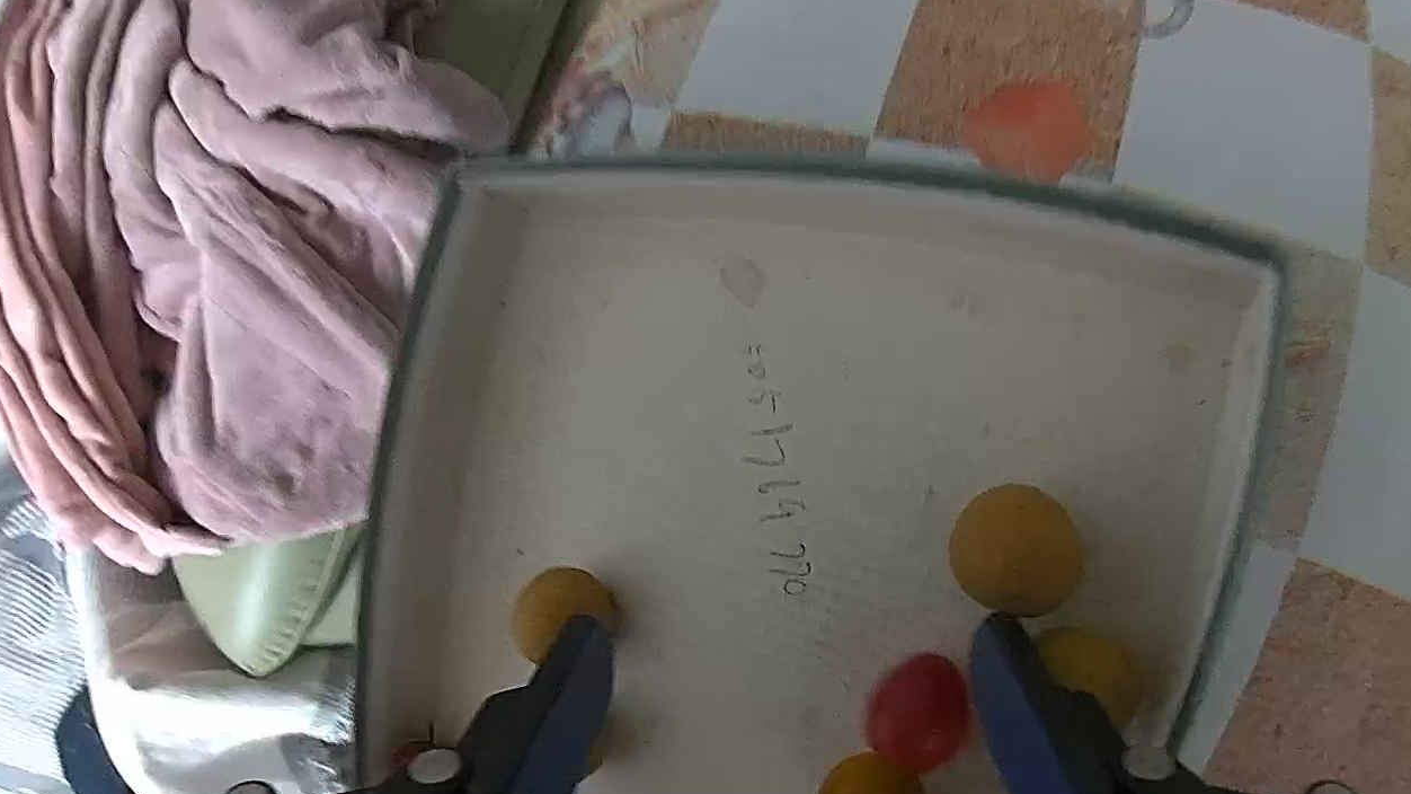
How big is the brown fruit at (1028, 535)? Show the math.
Real span ≈ 2.3 cm
Opposite edges: (981, 602), (1054, 499)
Span in pixels = √((1054 − 981)² + (602 − 499)²) = 126 px
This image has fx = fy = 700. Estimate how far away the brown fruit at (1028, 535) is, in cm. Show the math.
Depth = focal length × real span ÷ span in pixels = 700 × 2.3 ÷ 126 = 12.8 cm
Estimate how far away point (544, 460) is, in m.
0.189
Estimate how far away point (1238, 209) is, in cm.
12.4
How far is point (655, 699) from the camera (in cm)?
16.9
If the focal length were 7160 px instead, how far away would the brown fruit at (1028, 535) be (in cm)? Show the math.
Depth = focal length × real span ÷ span in pixels = 7160 × 2.3 ÷ 126 = 130.7 cm
